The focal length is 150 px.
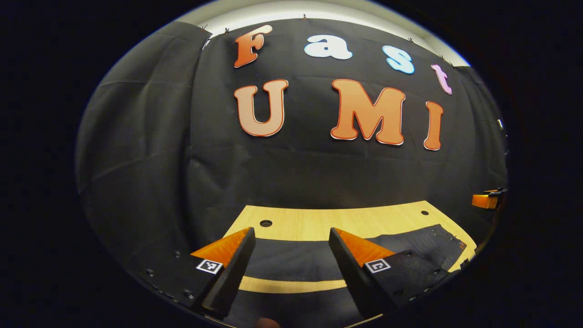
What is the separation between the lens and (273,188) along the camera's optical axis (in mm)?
758

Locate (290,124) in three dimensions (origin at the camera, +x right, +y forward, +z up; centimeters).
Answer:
(-0.5, 66.5, 22.6)

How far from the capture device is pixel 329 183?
0.67 meters

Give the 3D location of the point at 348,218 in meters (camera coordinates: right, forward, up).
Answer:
(0.256, 0.584, -0.265)

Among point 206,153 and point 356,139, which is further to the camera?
point 206,153

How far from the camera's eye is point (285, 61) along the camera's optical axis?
0.60 m

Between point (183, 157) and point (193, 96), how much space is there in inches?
19.66

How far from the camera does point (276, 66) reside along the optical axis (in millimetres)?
618

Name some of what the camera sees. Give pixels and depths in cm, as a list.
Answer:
- jeans (291, 259): 35.7 cm
- wooden table (319, 223): 56.1 cm

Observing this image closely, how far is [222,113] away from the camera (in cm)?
74.2

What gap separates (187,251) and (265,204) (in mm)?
621

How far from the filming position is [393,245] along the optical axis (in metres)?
0.35

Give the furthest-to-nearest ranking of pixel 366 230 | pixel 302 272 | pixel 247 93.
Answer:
pixel 247 93 > pixel 366 230 > pixel 302 272

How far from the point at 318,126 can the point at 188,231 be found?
0.99m

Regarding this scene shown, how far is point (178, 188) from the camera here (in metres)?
0.64

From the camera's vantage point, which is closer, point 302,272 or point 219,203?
point 302,272

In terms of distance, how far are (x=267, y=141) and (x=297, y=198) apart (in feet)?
1.19

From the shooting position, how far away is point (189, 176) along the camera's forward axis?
0.74 metres
